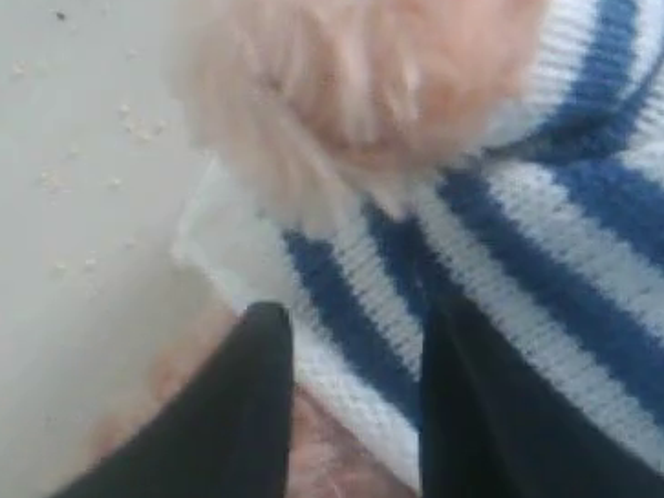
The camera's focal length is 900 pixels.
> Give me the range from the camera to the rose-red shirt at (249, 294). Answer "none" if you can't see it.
none
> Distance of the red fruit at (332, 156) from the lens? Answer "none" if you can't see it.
none
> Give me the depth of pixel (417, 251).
Approximately 5.3 inches
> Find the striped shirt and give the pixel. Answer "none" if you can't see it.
(641, 242)
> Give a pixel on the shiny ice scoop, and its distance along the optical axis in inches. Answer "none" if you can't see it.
none
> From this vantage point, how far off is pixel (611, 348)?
Approximately 5.1 inches
